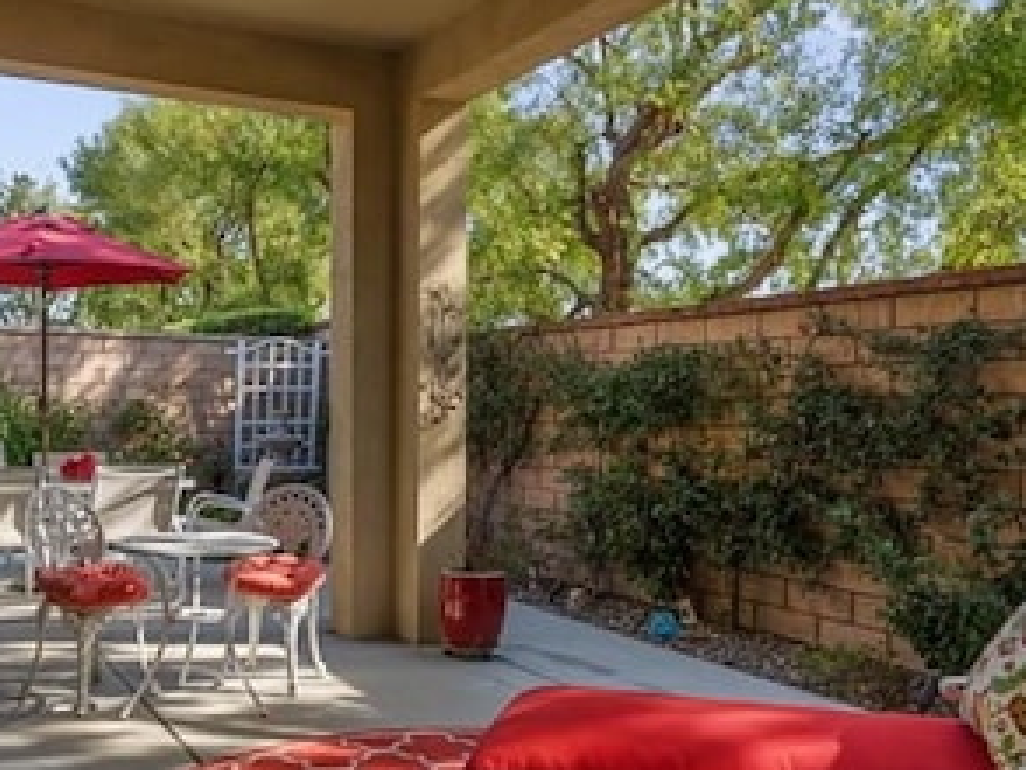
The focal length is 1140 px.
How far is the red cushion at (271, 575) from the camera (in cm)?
462.5
